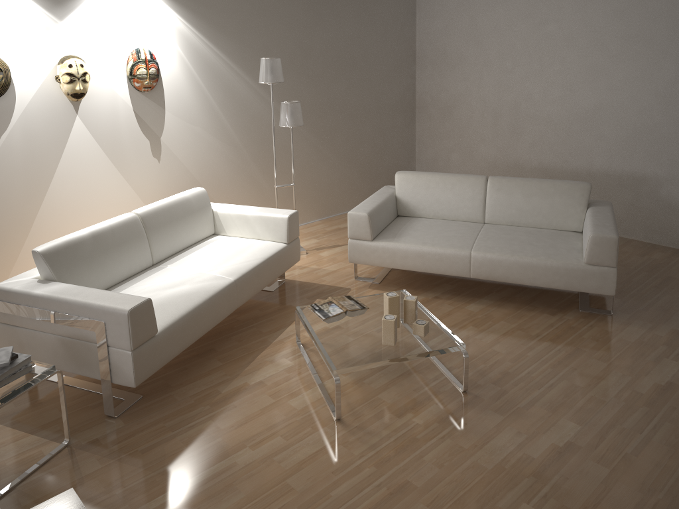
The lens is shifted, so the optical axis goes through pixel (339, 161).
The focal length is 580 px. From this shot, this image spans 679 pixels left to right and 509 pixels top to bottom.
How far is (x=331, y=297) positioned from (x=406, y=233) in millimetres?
1033

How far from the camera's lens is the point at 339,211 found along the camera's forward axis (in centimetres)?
614

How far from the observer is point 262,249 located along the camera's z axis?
156 inches

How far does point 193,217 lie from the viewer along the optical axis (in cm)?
409

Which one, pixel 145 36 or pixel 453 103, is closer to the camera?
pixel 145 36

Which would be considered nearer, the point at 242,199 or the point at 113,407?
the point at 113,407

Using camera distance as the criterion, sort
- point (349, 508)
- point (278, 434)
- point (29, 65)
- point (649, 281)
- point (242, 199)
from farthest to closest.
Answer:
point (242, 199), point (649, 281), point (29, 65), point (278, 434), point (349, 508)

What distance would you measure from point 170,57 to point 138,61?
0.30 metres

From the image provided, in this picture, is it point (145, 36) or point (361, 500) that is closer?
point (361, 500)

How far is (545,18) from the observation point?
5.48 metres

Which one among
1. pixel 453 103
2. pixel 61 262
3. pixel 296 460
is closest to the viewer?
pixel 296 460

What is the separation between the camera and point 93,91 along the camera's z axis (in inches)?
168

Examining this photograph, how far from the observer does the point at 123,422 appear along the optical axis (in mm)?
2759

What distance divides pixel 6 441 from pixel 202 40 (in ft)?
10.4

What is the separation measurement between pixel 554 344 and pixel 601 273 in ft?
1.82

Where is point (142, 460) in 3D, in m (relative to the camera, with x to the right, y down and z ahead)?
(-0.85, 1.29, 2.50)

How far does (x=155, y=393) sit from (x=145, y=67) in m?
2.45

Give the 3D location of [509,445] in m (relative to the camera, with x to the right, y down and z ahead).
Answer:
(0.74, 1.24, 2.54)

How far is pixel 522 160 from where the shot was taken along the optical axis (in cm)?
587

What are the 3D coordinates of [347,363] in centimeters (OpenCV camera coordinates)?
(4, 96, 277)

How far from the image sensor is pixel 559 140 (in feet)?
18.2

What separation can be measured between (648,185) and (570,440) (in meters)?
3.13

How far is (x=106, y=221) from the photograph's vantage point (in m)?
3.46
